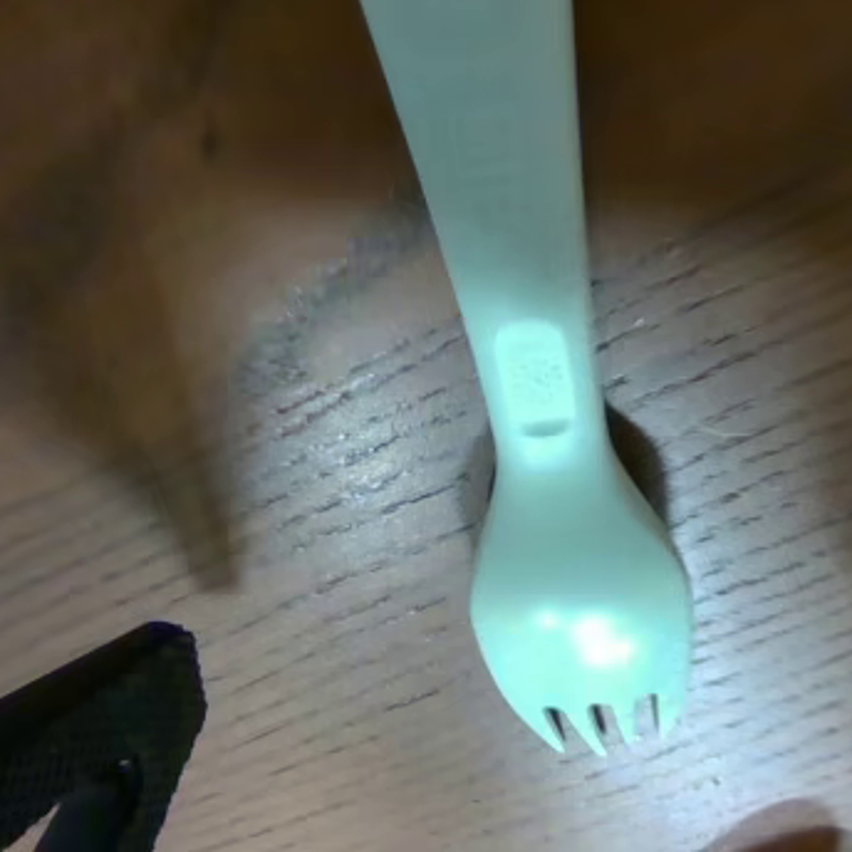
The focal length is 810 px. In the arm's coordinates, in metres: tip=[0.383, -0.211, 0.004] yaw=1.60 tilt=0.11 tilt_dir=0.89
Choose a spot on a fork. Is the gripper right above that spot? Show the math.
Fork: pixel (580, 580)
Where the gripper would land: (533, 674)
Error right in the image ≈ 0.005 m
Error up in the image ≈ 0.014 m
Image right, in the arm's axes = (cos(yaw), sin(yaw)) = (cos(1.60), sin(1.60)) = (-0.029, 1.000)
Image up, in the arm's axes = (-sin(yaw), cos(yaw)) = (-1.000, -0.029)
Move = error right × image right + error up × image up = 0.005 × (-0.029, 1.000) + 0.014 × (-1.000, -0.029) = (-0.014, 0.005) m
Goal = tip + move = (0.383, -0.211) + (-0.014, 0.005) = (0.369, -0.206) m
Length of the move = √((-0.014)² + 0.005²) = 0.015 m
Lined up (within 0.02 m)? 0.015 < 0.02, so yes
